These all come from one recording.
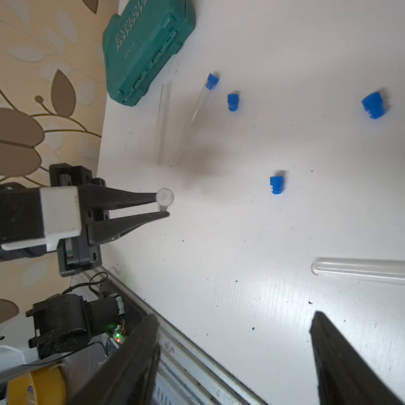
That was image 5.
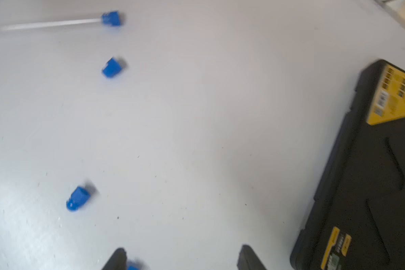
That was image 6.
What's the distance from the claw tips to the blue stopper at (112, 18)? The gap between the jaw tips and the blue stopper at (112, 18) is about 28.2 centimetres.
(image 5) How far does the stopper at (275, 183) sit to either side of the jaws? The off-center distance of the stopper at (275, 183) from the gripper centerline is 5.5 centimetres right.
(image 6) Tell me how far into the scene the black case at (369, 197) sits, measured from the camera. From the lens, the black case at (369, 197) is about 23.7 centimetres away.
